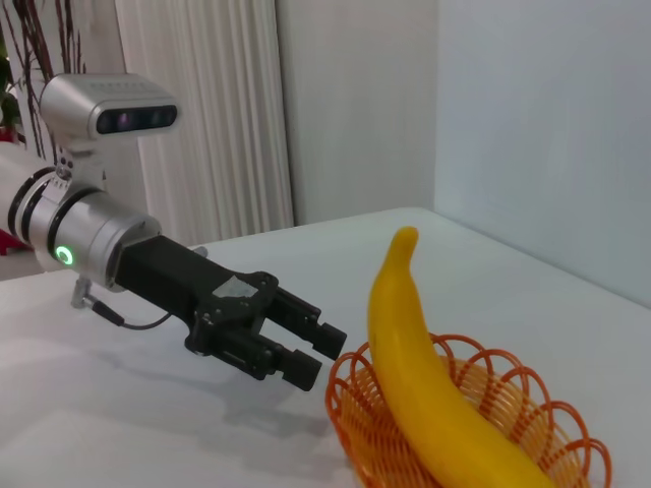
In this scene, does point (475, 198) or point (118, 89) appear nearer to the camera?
point (118, 89)

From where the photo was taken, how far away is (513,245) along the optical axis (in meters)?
0.684

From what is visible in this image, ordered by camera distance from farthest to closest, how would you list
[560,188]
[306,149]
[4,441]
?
[306,149] > [560,188] > [4,441]

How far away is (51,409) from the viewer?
433 millimetres

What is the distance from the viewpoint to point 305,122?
189.6 centimetres

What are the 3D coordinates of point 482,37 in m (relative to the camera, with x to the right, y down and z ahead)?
(0.166, -0.229, 0.682)

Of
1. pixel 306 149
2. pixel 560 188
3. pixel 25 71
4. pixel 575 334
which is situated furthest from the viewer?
pixel 25 71

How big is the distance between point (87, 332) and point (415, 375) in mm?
334

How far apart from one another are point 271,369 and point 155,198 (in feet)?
5.301

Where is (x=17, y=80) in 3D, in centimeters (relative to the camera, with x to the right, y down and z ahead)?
(-125.2, -65.7, 248.1)

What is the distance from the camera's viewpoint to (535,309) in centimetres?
53.0

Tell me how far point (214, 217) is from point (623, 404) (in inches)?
69.69

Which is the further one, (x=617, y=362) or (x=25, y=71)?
(x=25, y=71)

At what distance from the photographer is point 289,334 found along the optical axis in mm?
517

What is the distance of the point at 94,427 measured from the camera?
40.9 centimetres

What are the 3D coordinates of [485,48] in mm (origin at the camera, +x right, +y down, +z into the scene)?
(169, -216, 680)

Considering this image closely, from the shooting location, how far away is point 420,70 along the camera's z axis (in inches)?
46.97

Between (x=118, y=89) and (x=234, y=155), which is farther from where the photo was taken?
(x=234, y=155)

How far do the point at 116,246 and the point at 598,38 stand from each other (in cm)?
43.2

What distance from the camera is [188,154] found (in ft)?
6.281

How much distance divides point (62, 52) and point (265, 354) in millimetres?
2056

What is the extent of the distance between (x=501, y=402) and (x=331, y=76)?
137.4cm

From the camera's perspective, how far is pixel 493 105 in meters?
0.681
